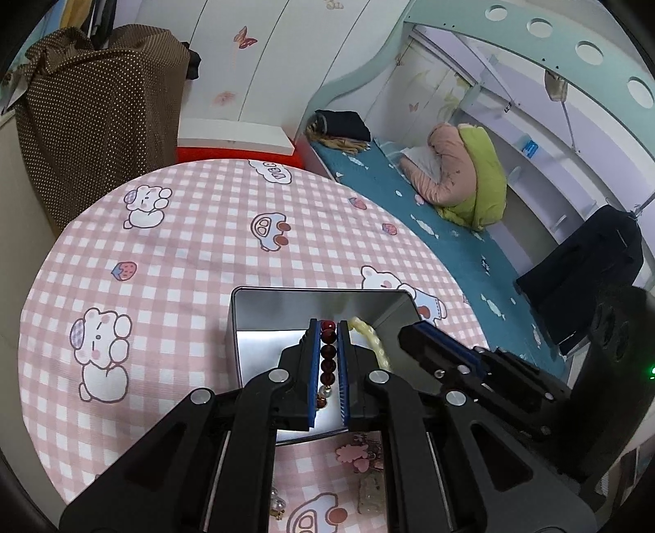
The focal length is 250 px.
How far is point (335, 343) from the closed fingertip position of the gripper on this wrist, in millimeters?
12

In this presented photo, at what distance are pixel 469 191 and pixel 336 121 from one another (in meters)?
0.83

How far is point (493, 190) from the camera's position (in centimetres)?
119.1

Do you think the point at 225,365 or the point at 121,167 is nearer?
the point at 225,365

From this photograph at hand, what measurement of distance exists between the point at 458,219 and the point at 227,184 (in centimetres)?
136.1

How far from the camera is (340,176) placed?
1092 mm

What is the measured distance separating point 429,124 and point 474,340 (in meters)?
1.88

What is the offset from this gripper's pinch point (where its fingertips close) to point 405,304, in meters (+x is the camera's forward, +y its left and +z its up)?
(0.077, -0.067, -0.001)

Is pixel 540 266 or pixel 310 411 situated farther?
pixel 540 266

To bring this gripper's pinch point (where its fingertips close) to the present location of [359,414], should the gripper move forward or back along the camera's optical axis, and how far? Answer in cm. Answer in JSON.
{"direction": "back", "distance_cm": 6.6}

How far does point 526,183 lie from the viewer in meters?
1.21

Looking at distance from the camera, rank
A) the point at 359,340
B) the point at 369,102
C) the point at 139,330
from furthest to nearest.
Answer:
the point at 369,102, the point at 359,340, the point at 139,330

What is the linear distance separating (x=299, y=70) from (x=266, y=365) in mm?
1460

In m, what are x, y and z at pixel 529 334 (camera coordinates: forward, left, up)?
(0.945, -1.035, -0.365)

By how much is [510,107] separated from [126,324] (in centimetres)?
215.7

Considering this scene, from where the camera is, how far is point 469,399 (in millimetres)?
62

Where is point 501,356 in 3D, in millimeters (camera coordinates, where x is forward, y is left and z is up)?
(133, -119, -63)

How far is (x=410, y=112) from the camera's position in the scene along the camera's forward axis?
4.952 ft

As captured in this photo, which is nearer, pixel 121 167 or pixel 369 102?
pixel 121 167

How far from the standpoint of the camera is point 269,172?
36.8 cm

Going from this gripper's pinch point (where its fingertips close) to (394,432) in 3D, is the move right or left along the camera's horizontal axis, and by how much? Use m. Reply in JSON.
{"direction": "right", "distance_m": 0.018}

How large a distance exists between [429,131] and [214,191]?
194.0 centimetres

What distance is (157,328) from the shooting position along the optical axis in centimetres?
16.4

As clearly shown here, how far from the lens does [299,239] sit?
0.30 m

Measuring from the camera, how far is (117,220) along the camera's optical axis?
0.663 feet

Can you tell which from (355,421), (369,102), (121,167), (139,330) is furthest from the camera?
(369,102)

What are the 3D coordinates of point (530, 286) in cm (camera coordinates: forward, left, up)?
(109.8, -116.4, -13.3)
